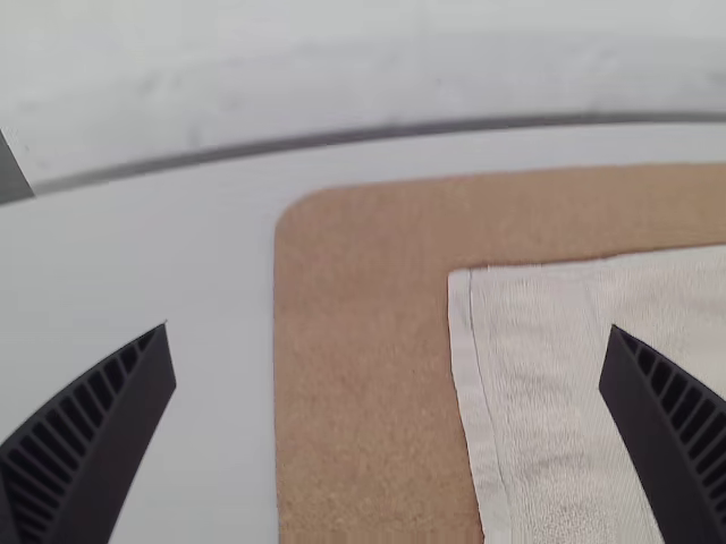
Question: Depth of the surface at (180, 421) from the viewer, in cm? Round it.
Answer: 31 cm

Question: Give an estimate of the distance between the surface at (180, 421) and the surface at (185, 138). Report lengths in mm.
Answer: 490 mm

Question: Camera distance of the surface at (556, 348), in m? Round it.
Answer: 0.32 m

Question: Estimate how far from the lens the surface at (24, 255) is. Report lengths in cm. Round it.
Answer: 38 cm

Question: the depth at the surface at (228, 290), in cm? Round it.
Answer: 36 cm

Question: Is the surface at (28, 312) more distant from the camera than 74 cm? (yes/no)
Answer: no

